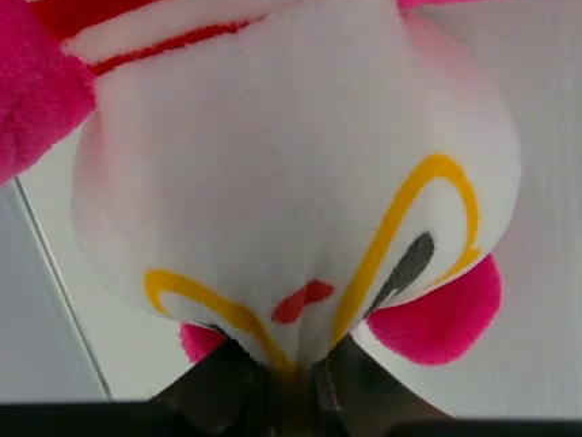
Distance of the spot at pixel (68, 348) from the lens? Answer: 340 millimeters
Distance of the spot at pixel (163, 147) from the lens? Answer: 86 millimeters
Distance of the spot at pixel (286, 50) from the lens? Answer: 83 millimeters
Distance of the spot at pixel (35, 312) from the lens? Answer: 325 millimeters
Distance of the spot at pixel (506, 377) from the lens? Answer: 174 millimeters
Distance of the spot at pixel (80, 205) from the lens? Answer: 101 millimeters
